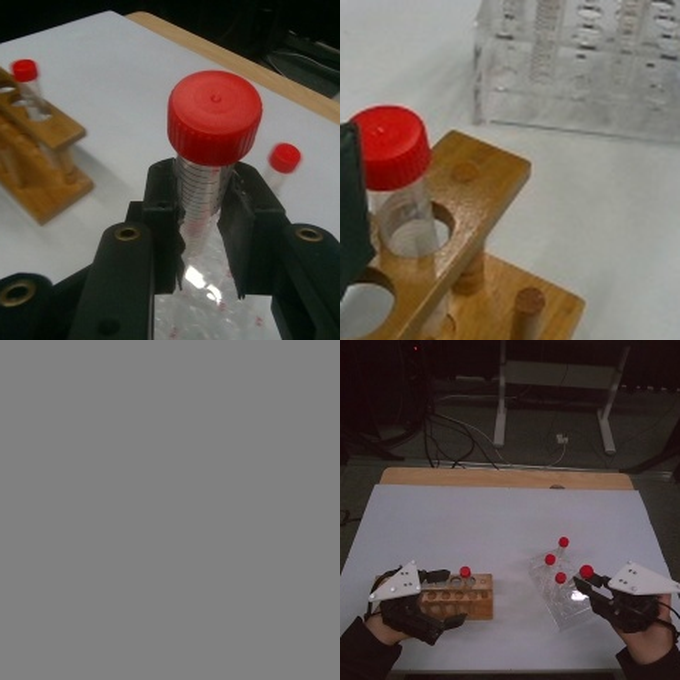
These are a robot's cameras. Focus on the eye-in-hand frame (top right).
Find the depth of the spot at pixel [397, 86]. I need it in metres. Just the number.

0.358

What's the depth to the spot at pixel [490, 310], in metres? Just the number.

0.227

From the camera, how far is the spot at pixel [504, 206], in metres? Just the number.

0.184

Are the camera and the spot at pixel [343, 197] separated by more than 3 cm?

yep

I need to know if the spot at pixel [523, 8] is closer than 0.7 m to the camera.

yep

